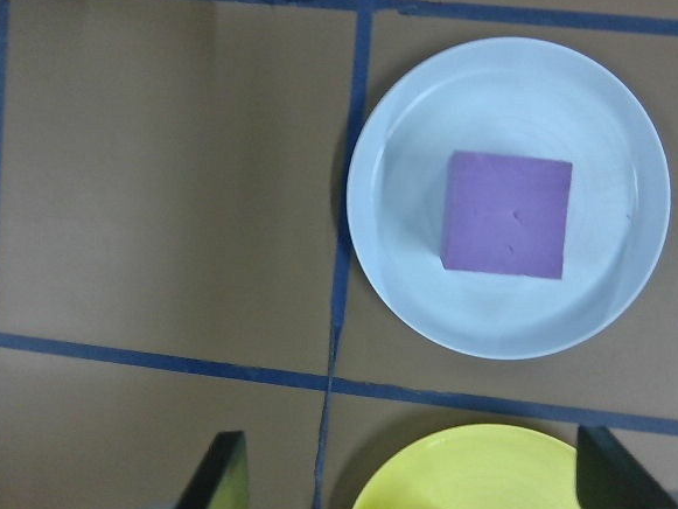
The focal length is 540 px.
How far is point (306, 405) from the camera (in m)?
0.356
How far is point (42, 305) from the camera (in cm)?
36.7
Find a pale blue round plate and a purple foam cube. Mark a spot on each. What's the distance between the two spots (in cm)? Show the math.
Pale blue round plate: pixel (609, 280), depth ≈ 33.1 cm
Purple foam cube: pixel (507, 214), depth ≈ 27.2 cm
Gap in the image plane ≈ 8.7 cm
Depth gap = 33.1 - 27.2 = 5.9 cm
Straight-line distance = sqrt(gap in the image plane^2 + depth gap^2) = sqrt(8.7^2 + 5.9^2) = 10.5 cm
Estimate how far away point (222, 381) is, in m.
0.360
